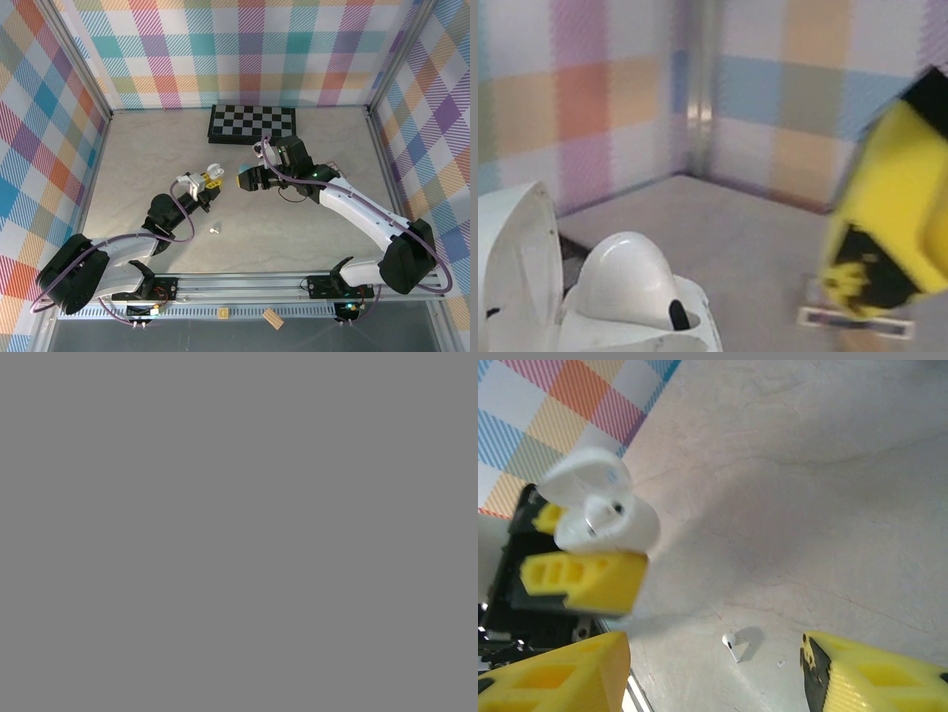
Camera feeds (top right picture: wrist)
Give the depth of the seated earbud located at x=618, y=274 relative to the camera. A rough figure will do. 8 cm.
